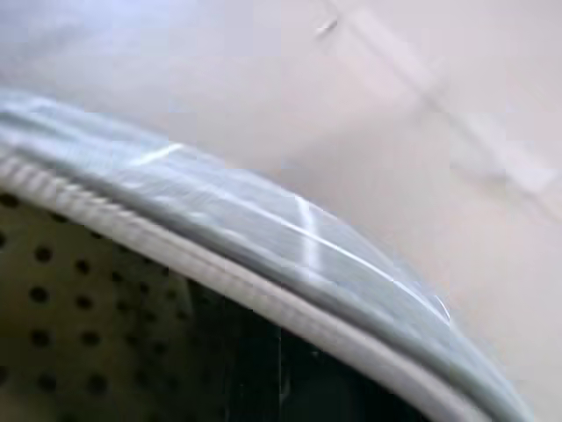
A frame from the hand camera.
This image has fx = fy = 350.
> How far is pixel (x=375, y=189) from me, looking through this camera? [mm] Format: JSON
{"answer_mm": 199}
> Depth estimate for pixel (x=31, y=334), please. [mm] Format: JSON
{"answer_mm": 74}
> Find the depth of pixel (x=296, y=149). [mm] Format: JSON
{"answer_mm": 201}
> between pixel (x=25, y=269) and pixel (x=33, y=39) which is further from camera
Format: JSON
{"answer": "pixel (x=33, y=39)"}
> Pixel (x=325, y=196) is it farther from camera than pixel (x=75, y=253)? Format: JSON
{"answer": true}
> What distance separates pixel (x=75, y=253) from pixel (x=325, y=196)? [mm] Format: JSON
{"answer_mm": 134}
